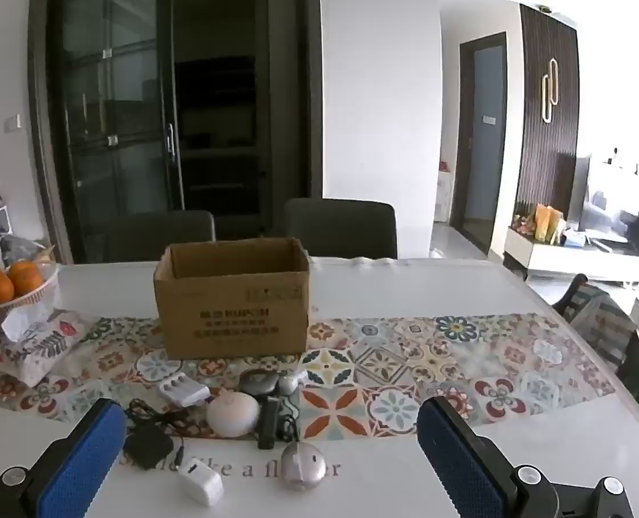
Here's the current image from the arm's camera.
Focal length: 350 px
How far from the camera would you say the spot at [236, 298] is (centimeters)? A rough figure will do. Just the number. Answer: 49
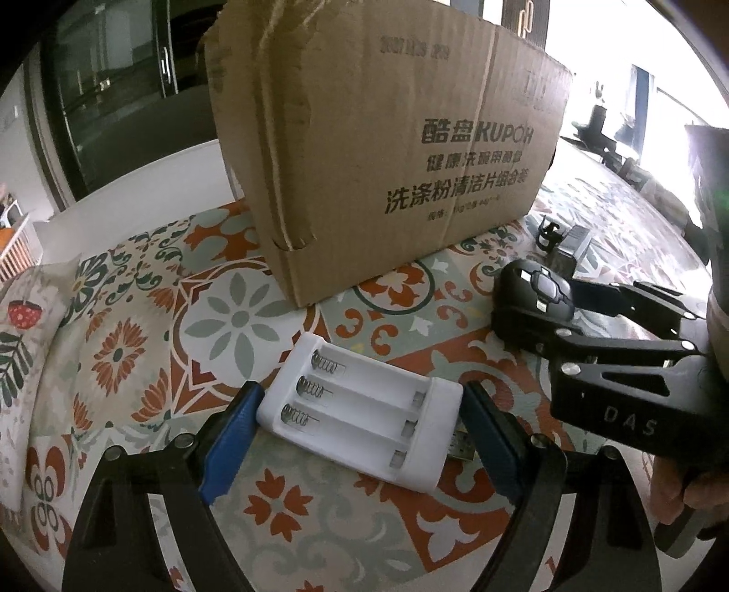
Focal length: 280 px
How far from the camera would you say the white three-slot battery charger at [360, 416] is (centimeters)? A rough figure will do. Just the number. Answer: 11
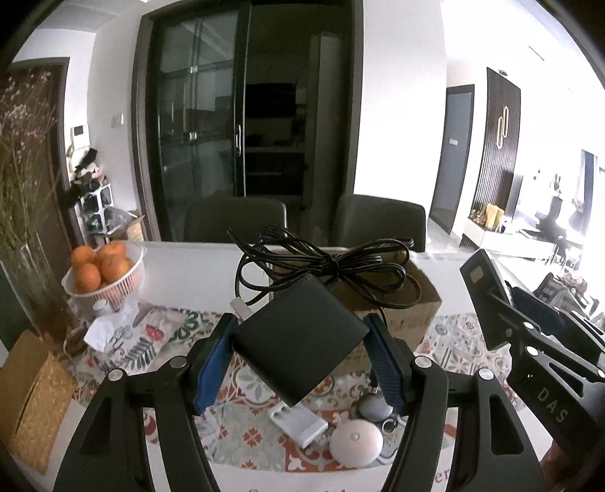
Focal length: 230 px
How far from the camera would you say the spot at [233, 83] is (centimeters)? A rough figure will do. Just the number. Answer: 115
